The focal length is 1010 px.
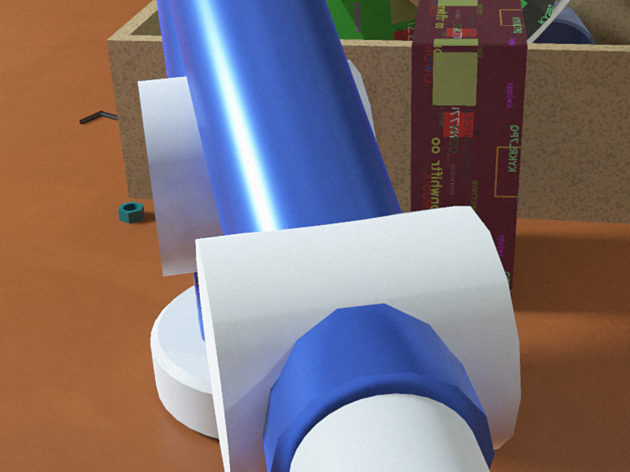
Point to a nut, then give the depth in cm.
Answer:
[131,212], 70.6 cm

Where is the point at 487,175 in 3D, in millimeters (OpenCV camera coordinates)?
(94, -33, 554)

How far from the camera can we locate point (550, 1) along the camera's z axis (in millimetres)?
754

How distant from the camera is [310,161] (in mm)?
382

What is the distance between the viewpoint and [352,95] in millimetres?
421

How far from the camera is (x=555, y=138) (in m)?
0.662

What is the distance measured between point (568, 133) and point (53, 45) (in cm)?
62.6

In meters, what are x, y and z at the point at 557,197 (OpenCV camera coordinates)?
(0.163, -0.026, 0.681)

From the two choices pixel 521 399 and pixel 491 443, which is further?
pixel 521 399

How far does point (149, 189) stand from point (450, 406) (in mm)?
467

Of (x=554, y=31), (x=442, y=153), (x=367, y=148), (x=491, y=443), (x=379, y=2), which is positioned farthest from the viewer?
(x=554, y=31)

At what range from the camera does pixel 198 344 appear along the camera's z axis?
1.688 feet

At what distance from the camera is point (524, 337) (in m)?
0.569

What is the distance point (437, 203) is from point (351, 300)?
24.0 cm

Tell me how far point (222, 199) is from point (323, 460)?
144mm

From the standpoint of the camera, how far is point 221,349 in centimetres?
32.7

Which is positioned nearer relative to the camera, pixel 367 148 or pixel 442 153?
pixel 367 148

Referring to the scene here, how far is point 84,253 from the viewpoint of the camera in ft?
2.212
